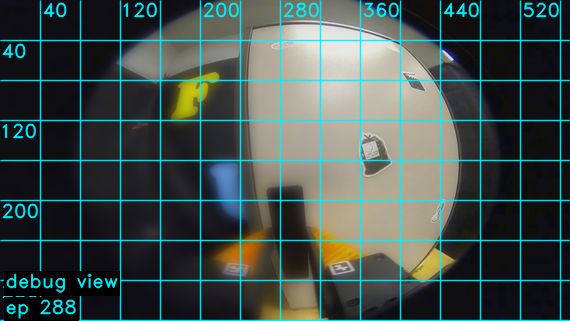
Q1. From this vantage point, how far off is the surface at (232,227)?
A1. 565 millimeters

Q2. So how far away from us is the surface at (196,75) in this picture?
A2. 552 millimeters

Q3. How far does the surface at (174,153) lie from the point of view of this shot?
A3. 550 millimeters

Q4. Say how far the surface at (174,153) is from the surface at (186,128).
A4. 150 millimeters

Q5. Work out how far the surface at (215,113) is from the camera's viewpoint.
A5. 580 millimeters

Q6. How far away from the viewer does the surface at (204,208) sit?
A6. 553 millimeters

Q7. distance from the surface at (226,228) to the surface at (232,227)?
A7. 27 millimeters

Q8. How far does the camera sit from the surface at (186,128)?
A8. 562 millimeters

